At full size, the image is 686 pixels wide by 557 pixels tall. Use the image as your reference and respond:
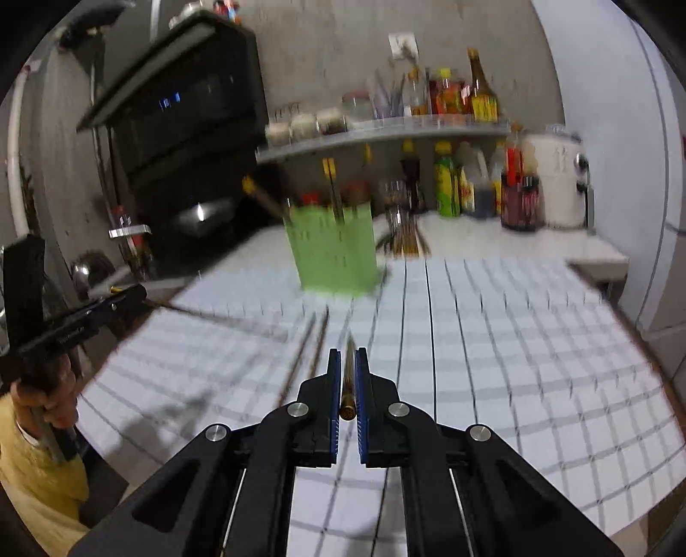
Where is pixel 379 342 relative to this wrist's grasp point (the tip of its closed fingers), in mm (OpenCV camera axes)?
(42, 26, 201)

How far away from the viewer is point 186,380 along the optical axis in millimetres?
309

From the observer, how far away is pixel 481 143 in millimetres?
647

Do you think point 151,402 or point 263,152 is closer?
point 151,402

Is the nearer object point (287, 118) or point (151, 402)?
point (151, 402)

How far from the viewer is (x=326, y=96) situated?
2.334 ft

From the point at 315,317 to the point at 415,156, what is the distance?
25.06 inches

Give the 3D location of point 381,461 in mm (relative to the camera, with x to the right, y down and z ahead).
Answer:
(10, 47, 62)

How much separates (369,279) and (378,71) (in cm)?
72.9

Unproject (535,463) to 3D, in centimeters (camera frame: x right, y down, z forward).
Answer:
(16.1, 14.5, 14.5)

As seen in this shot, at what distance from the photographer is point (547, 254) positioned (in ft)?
1.536

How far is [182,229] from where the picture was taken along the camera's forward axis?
2.460 feet

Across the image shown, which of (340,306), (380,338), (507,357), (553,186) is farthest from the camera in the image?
(553,186)

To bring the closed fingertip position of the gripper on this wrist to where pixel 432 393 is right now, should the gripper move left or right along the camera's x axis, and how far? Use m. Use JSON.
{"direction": "right", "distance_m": 0.087}

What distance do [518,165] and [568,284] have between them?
0.350 m

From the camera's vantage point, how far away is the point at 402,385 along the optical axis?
262 millimetres

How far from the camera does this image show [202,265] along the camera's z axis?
2.386 feet

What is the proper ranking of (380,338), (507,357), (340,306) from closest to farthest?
(507,357) → (380,338) → (340,306)

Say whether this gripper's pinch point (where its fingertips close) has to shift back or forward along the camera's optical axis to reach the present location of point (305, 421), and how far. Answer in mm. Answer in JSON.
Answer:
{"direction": "back", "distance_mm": 56}

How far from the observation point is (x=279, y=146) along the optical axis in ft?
2.438

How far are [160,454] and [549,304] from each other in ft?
1.834

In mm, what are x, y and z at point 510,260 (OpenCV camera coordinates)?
(339, -66, 467)

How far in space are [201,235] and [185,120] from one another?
54.1 centimetres

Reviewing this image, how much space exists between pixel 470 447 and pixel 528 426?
19.9 centimetres

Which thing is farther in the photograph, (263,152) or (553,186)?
(263,152)

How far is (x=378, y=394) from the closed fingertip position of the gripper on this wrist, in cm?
4.4

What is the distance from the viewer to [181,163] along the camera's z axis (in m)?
0.877
